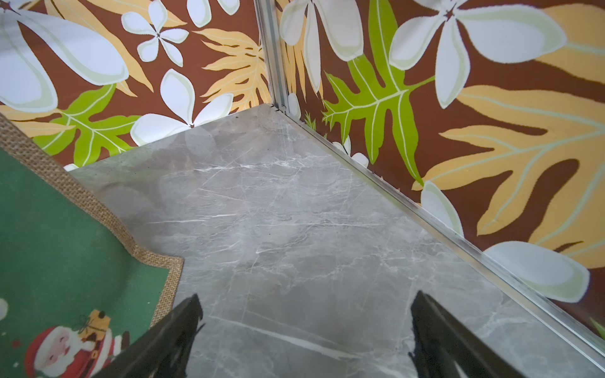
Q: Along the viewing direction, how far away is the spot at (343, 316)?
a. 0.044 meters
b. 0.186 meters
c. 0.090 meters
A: b
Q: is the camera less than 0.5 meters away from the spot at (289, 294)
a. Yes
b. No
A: a
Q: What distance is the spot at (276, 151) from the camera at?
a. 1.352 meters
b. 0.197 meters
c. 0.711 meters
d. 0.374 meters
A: d
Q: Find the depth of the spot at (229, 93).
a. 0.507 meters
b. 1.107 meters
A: a
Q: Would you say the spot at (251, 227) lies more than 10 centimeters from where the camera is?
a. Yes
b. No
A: a
